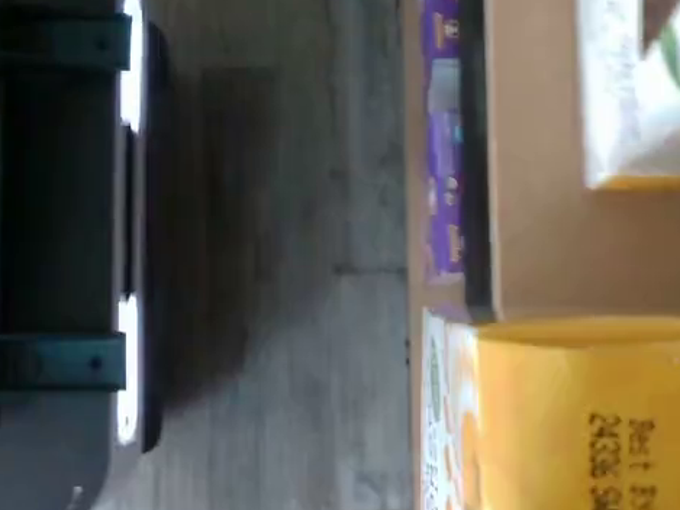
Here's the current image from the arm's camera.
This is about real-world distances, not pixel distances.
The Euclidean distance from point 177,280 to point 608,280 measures 787mm.
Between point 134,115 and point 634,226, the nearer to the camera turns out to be point 634,226.
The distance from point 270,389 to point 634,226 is 758mm.
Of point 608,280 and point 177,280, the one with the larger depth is point 177,280.
